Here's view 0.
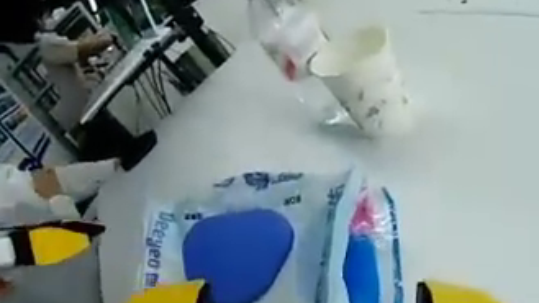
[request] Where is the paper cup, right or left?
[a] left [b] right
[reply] [b] right
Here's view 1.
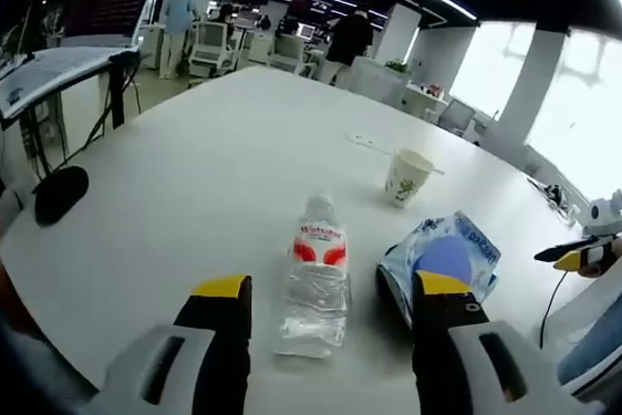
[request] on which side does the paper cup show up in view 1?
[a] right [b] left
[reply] [a] right
